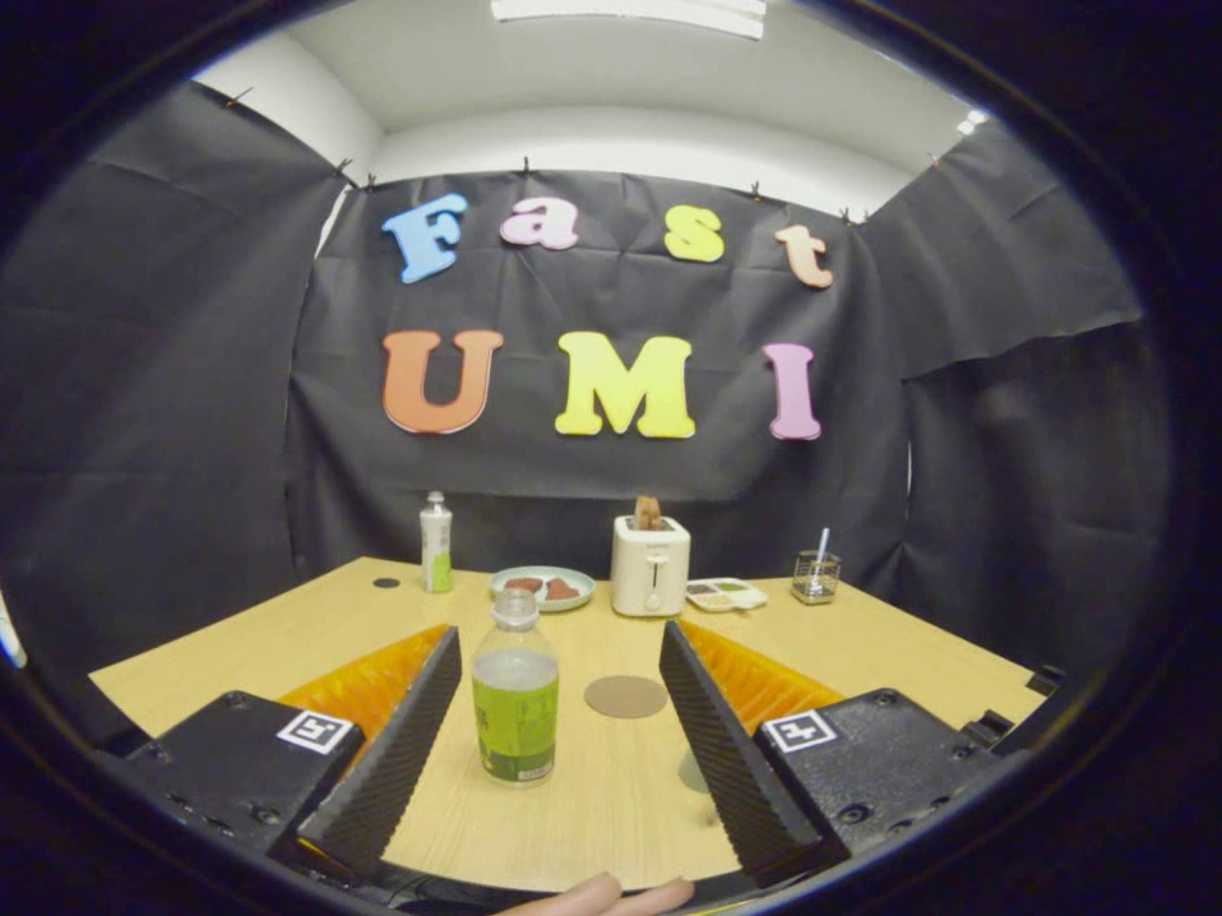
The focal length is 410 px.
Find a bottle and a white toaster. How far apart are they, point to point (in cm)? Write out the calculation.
Bottle: pixel (514, 695), depth ≈ 19.4 cm
White toaster: pixel (651, 565), depth ≈ 63.2 cm
Difference in the image plane ≈ 16.7 cm
Depth difference = 63.2 − 19.4 = 43.8 cm
Total distance = √(difference in the image plane² + depth difference²) = √(16.7² + 43.8²) = 46.9 cm
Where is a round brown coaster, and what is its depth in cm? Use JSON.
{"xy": [625, 697], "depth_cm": 38.0}
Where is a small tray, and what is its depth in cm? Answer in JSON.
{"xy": [725, 595], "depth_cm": 69.9}
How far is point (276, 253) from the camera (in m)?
0.713
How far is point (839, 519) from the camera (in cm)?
95.6
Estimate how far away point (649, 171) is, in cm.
101.8
